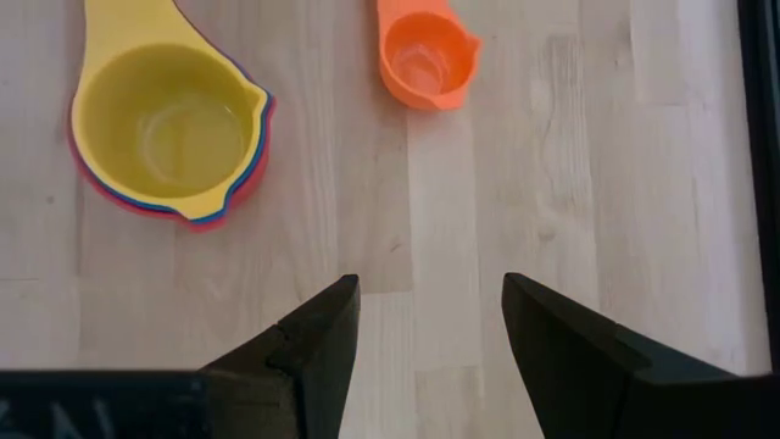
### How should I move — left/right, up/down — so the gripper aims at the yellow cup at (x=168, y=110)?
Left: 135 millimetres, up: 37 millimetres

### How far should I advance the hand so its fingertips are level with the yellow cup at (x=168, y=110)?
Approx. 131 millimetres

### Forward gap along the tool axis between gripper tips and the orange cup at (x=429, y=49)?
Approx. 188 millimetres

